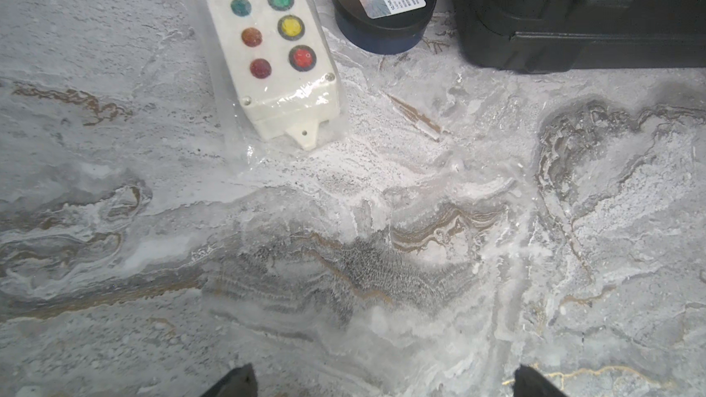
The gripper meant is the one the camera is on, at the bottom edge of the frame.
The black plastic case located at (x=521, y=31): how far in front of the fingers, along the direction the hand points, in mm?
159

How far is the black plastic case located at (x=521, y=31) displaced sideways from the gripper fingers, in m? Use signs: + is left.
-0.092

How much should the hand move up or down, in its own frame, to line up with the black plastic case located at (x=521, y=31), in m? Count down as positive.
-0.114

